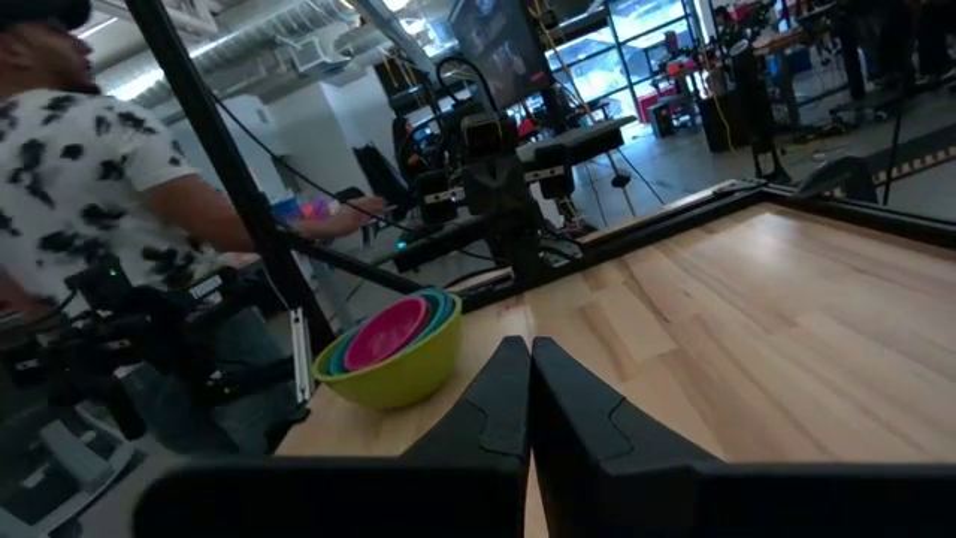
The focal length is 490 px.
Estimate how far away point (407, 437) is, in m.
0.49
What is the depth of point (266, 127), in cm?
485.2
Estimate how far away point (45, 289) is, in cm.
84.0
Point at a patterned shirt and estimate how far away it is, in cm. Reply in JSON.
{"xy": [90, 166], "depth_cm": 82.5}
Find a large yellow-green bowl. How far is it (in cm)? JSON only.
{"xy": [401, 375], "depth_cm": 50.3}
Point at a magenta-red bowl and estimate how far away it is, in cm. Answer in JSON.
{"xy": [384, 329], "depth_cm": 59.0}
